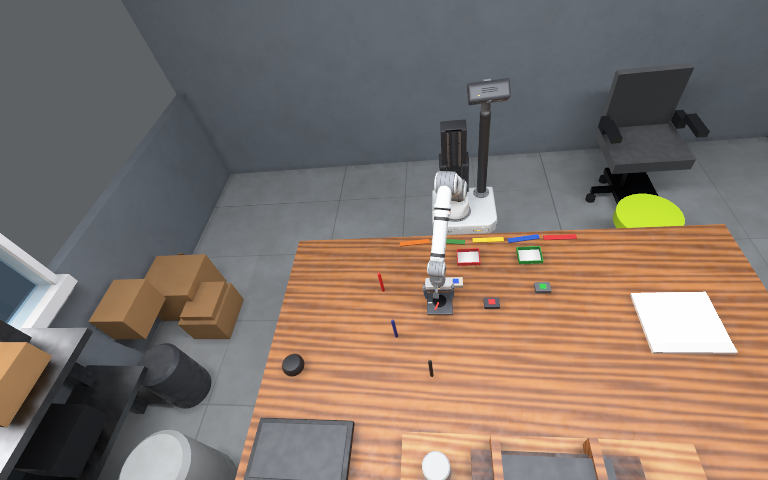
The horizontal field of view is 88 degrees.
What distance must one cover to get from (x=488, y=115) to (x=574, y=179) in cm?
182.9

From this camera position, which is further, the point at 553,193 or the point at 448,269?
the point at 553,193

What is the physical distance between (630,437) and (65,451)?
2.38m

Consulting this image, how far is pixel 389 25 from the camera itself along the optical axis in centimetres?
286.6

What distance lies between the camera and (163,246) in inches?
121.29

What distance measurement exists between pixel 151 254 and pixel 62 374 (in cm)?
132.6

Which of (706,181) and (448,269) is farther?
(706,181)

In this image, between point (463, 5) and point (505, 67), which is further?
point (505, 67)

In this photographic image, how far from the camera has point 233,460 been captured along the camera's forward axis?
2302mm

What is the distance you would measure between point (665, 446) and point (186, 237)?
3377 mm

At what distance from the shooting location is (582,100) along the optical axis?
10.502 ft

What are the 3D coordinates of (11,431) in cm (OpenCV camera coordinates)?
(-149.9, 77.1, 160.4)

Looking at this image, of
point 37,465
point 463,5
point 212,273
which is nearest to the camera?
point 37,465

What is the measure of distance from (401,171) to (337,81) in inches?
38.48

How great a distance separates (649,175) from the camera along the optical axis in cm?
324.5

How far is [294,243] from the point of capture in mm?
3334

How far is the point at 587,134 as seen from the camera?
343.7cm

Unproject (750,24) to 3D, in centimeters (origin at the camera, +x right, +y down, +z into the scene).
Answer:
(247.9, -145.8, 269.6)

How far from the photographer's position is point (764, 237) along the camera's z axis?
107.45 inches

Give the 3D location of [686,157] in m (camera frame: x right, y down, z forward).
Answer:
(1.956, -0.533, 2.576)

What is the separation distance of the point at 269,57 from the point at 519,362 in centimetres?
282.3

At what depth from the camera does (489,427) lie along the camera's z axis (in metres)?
1.53

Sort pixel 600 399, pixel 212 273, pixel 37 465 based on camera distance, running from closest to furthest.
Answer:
1. pixel 600 399
2. pixel 37 465
3. pixel 212 273
